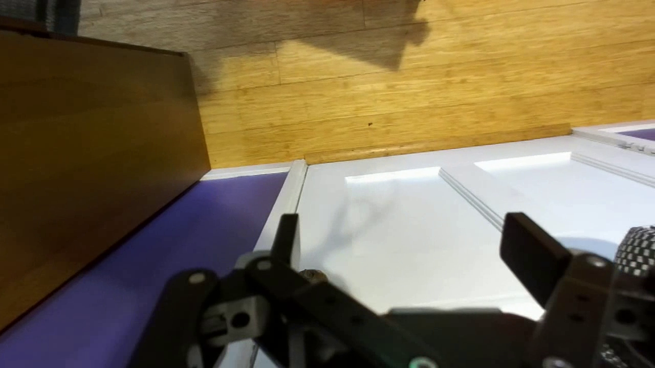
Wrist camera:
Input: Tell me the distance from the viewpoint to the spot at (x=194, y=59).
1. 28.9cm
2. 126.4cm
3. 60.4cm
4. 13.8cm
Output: 2.
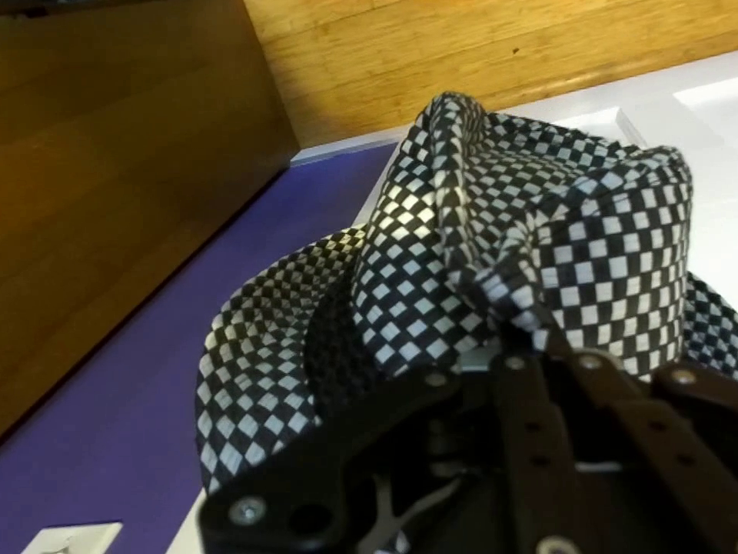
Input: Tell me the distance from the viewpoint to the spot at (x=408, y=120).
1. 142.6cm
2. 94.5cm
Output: 1.
